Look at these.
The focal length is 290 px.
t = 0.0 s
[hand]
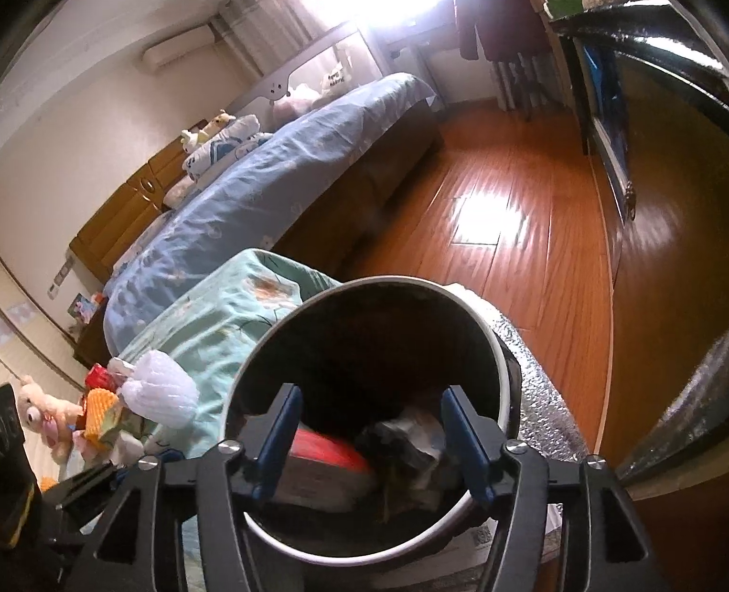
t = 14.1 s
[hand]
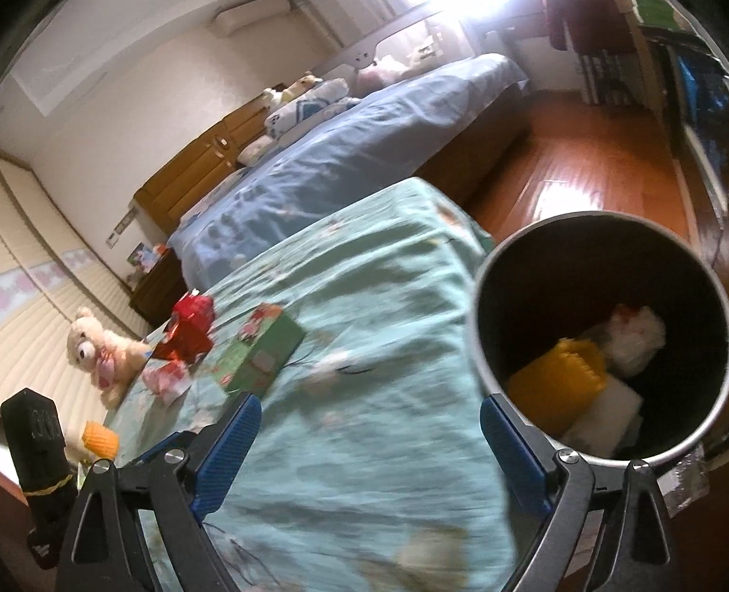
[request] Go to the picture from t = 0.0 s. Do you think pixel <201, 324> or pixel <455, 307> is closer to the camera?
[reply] Pixel <455, 307>.
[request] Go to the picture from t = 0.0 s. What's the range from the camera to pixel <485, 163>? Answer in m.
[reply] About 1.238 m.
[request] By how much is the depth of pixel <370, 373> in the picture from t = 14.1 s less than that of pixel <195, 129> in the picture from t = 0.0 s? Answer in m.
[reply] 2.061 m.
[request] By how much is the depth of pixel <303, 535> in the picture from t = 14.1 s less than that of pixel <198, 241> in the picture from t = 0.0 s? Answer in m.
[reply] 0.508 m.
